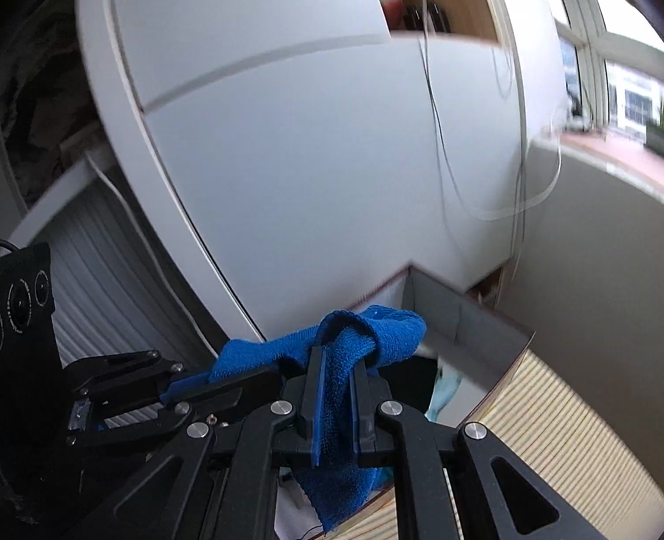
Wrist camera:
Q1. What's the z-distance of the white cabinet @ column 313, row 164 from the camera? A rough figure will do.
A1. 30 centimetres

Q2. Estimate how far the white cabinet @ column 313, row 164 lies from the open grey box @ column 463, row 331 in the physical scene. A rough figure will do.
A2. 27 centimetres

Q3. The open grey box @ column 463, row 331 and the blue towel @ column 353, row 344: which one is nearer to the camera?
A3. The blue towel

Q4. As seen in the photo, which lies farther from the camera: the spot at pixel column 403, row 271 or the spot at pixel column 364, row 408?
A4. The spot at pixel column 403, row 271

